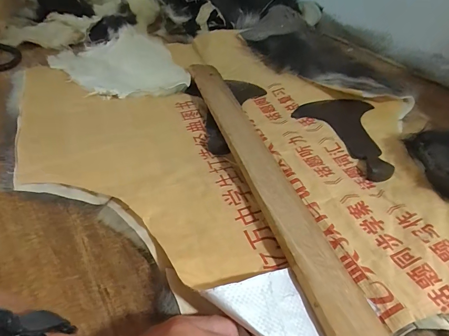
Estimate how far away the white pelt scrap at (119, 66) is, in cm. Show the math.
Endpoints: (49, 66), (172, 58)
True size ~ 20.3 cm
Size in pixels = sqrt((172 - 49)**2 + (66 - 58)**2) = 123 px
Focal length ~ 310 px
Depth = focal length * true size / size in pixels = 310 * 20.3 / 123 = 51.2 cm
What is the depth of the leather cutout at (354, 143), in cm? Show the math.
Endpoints: (304, 104), (391, 176)
True size ~ 15.7 cm
Size in pixels = sqrt((391 - 304)**2 + (176 - 104)**2) = 113 px
Depth = focal length * true size / size in pixels = 310 * 15.7 / 113 = 43.1 cm
